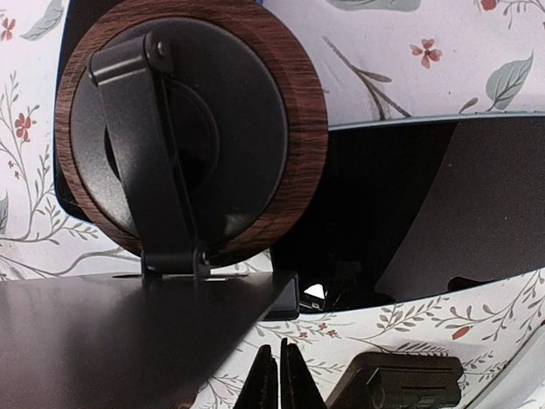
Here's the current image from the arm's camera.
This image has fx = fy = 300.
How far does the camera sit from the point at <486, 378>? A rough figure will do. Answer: Approx. 6 in.
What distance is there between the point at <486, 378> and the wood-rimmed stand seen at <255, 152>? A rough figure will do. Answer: Approx. 8 in.
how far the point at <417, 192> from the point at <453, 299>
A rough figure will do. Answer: Approx. 3 in.
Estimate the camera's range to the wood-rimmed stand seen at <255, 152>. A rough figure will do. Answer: Approx. 3 in.
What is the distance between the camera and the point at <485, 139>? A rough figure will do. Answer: Approx. 3 in.
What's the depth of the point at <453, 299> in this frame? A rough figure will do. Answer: Approx. 5 in.
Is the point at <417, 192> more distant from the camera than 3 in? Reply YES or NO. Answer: YES.
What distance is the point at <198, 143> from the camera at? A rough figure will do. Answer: Approx. 3 in.
